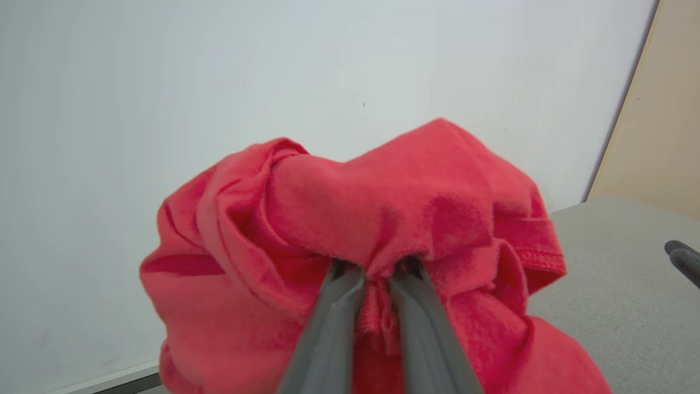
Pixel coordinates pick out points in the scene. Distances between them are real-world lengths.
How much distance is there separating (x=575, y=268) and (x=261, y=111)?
654 millimetres

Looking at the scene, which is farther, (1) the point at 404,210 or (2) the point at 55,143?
(2) the point at 55,143

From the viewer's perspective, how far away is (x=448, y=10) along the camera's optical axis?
0.70m

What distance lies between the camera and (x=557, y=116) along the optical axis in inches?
42.96

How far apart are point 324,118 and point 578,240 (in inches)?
24.00

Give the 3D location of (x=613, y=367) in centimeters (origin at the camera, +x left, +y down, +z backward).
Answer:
(-35.3, 22.9, -36.9)

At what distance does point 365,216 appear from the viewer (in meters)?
0.08

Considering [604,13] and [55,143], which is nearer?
[55,143]

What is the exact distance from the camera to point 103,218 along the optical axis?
0.51 meters

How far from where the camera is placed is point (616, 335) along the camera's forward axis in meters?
0.41

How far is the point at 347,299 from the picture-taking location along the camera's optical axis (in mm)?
77

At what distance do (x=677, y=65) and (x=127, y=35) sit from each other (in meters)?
1.75

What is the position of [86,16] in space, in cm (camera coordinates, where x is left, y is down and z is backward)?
(35.0, -24.0, -41.8)

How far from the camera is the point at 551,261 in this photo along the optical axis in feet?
0.35

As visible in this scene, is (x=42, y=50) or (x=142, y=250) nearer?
(x=42, y=50)

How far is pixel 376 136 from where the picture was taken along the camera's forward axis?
0.72 m

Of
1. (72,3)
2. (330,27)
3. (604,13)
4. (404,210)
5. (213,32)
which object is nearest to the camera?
(404,210)

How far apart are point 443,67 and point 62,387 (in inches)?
40.57

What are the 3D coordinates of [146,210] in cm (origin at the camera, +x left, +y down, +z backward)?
(34.3, 2.4, -53.4)

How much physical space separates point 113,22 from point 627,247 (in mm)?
1014

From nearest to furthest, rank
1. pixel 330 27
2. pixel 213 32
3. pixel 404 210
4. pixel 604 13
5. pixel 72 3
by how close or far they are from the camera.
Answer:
pixel 404 210
pixel 72 3
pixel 213 32
pixel 330 27
pixel 604 13

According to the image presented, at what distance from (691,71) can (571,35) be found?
596mm

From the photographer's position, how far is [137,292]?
56.9cm
